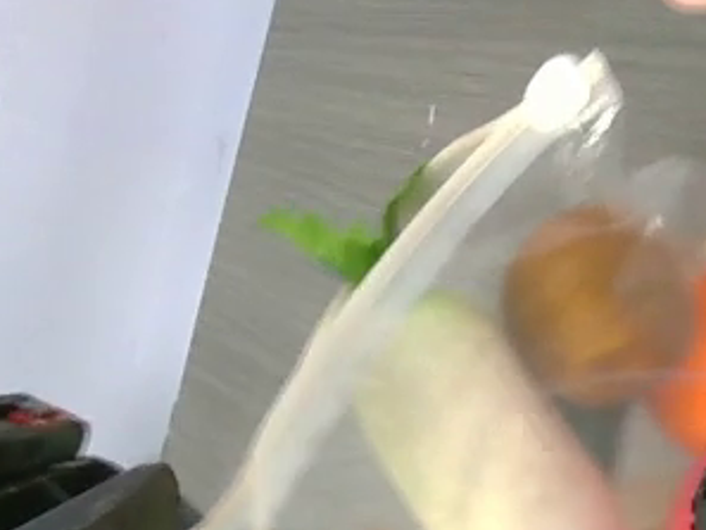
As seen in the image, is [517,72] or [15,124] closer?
[517,72]

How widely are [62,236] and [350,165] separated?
0.280 meters

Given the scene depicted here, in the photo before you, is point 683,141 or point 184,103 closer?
point 683,141

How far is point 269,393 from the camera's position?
0.678m

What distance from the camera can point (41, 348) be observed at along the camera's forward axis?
2.631ft

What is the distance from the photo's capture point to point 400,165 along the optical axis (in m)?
0.597

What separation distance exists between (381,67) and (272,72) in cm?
14.7

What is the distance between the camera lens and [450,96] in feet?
1.857

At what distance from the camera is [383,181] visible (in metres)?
0.609

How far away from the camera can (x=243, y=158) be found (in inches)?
30.43

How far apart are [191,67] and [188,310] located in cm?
20.8

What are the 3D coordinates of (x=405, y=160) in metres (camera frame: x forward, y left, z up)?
(0.593, -0.034, 0.064)

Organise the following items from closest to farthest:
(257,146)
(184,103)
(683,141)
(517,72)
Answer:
(683,141), (517,72), (257,146), (184,103)

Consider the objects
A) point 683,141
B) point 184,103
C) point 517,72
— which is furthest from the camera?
point 184,103

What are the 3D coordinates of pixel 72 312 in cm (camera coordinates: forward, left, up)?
(80.9, 23.4, -4.2)

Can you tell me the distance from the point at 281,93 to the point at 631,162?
0.358m

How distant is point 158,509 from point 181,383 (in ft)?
2.210

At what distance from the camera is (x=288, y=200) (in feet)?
2.300

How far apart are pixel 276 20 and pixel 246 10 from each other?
6.4cm

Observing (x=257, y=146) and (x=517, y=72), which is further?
(x=257, y=146)

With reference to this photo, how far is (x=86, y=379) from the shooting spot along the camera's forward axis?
82.7 centimetres

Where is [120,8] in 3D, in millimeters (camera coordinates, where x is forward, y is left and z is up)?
(777, 180, 198)

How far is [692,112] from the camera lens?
1.373 ft
